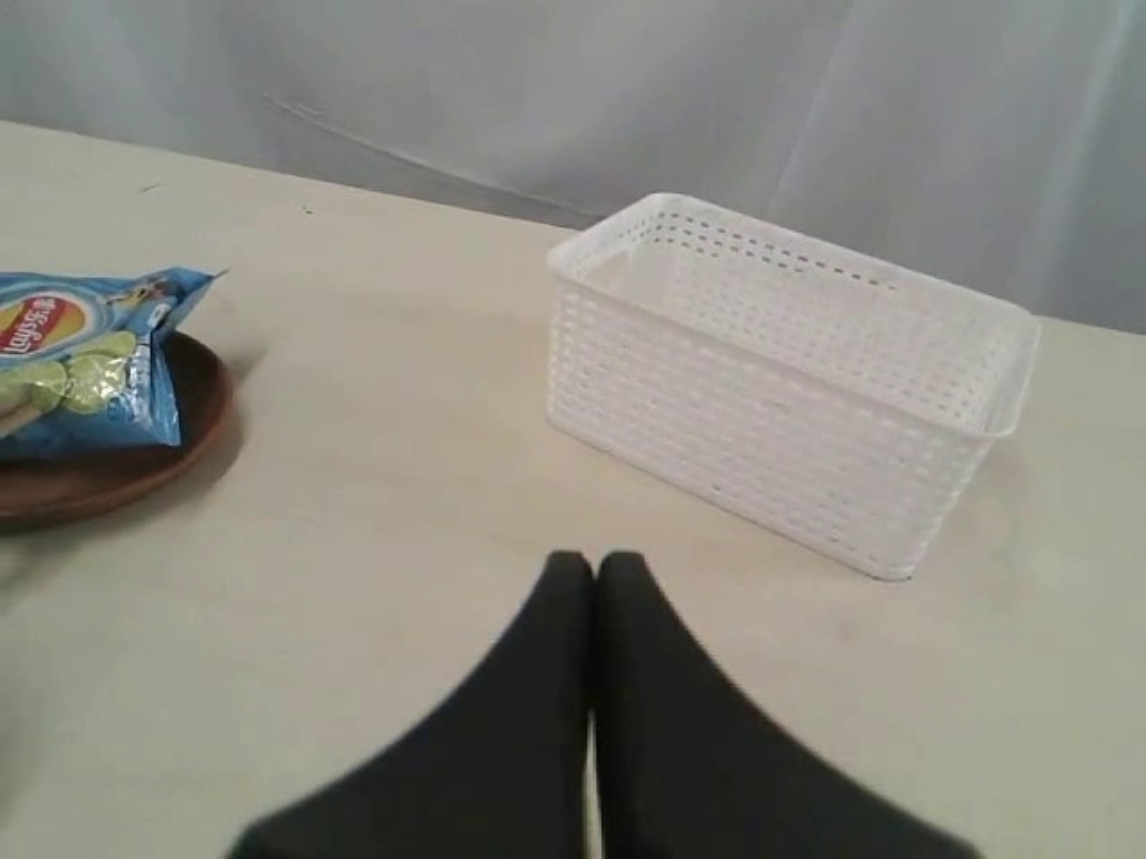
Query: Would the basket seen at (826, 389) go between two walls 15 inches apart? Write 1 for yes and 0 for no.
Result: 1
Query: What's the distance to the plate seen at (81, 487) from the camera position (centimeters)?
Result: 37.5 centimeters
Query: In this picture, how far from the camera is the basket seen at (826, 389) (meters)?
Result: 0.358 meters
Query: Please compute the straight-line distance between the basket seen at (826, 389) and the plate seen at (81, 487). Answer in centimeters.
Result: 31.3 centimeters
